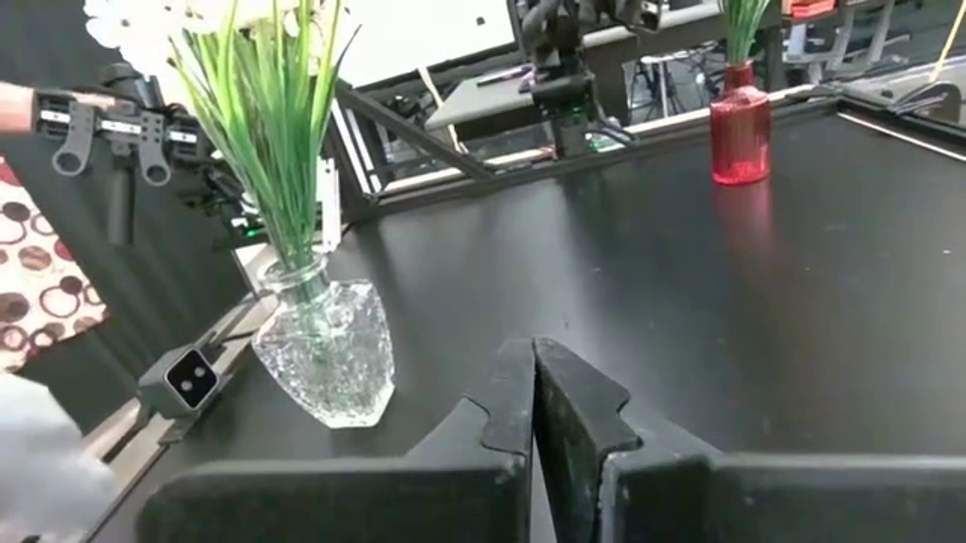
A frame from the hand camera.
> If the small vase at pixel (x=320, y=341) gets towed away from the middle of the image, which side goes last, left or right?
right
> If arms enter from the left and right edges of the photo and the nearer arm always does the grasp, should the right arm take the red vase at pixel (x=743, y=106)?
yes
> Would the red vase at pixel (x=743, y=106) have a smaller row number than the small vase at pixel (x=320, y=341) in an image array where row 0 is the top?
yes
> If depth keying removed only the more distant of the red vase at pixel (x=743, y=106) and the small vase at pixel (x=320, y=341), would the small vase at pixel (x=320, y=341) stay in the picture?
yes
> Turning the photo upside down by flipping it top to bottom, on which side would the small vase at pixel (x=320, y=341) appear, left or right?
left
